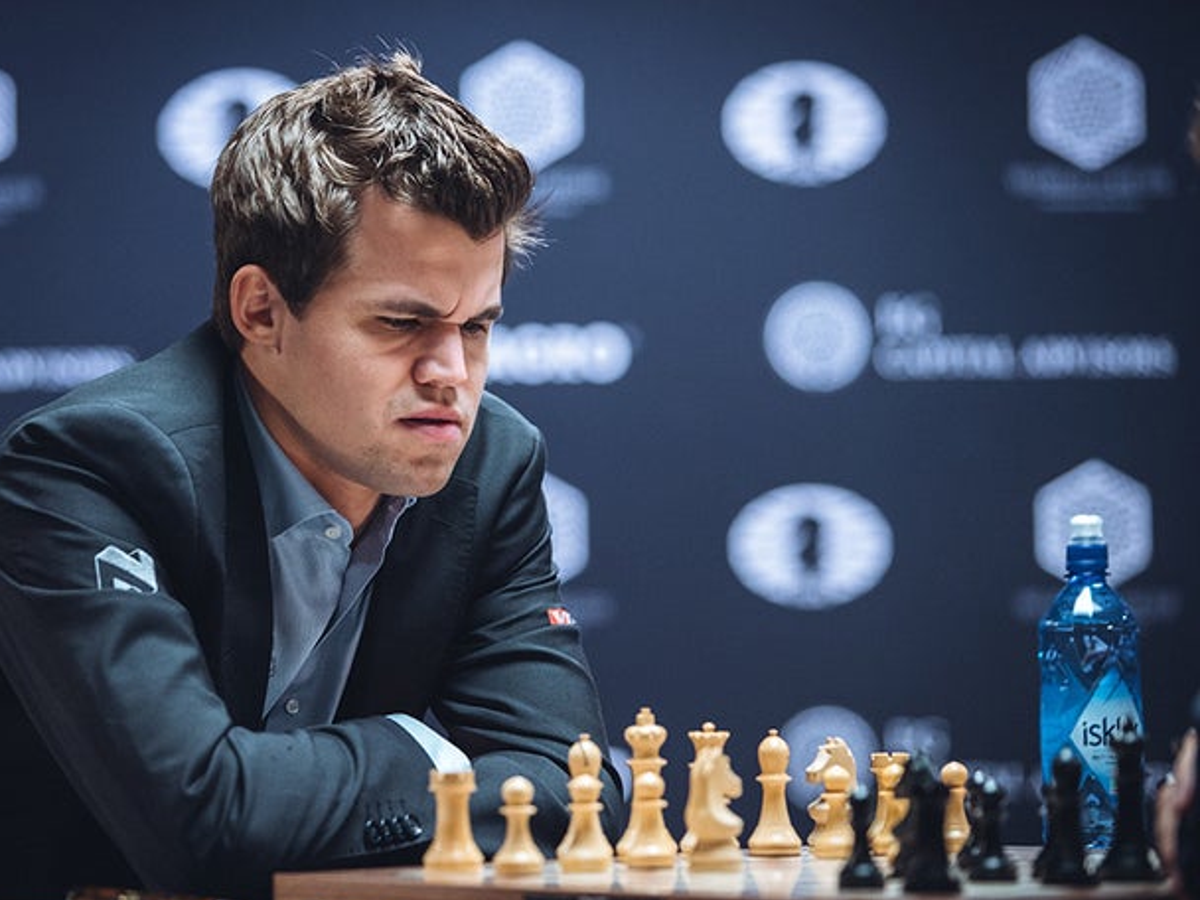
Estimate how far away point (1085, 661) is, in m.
3.446
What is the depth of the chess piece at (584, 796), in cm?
317.3
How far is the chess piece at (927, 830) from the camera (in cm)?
305.4
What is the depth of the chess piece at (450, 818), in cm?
317.5
